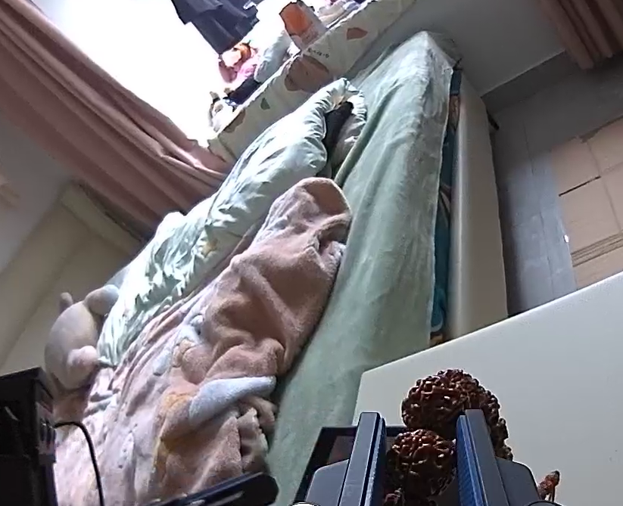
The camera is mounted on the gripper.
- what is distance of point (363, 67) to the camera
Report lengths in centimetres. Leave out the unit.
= 164.3
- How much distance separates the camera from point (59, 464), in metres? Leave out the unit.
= 1.155
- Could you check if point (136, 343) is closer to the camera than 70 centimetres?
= No.
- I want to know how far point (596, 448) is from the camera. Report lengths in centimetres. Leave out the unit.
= 21.1
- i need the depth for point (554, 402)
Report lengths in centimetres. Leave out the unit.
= 25.6
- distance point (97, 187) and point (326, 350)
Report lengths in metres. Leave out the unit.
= 2.164
